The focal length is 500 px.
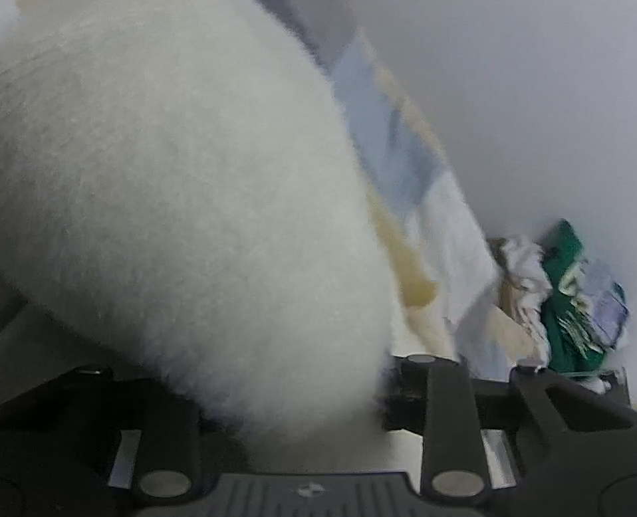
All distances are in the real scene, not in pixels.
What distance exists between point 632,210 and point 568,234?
22.8 centimetres

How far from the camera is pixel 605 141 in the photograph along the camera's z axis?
1.200 m

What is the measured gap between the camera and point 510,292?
4.307 ft

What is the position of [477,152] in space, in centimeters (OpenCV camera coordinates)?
(43.8, -28.8, 131.4)

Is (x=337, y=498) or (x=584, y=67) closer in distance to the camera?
(x=337, y=498)

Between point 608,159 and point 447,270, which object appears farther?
point 608,159

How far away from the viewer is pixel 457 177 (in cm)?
137.5

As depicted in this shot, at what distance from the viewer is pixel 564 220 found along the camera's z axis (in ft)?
4.542

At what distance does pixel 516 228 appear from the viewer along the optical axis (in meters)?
1.441

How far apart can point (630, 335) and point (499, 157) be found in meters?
0.791

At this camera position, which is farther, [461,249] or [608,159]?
[608,159]

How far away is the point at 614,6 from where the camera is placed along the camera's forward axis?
37.97 inches

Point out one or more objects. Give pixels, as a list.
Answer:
- fluffy white garment (168, 203)

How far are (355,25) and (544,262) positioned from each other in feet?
3.182

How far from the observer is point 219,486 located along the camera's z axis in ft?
0.210

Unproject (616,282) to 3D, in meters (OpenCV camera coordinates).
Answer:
(0.975, 0.092, 1.441)

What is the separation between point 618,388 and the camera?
4.371 feet

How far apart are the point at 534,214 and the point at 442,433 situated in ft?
4.806
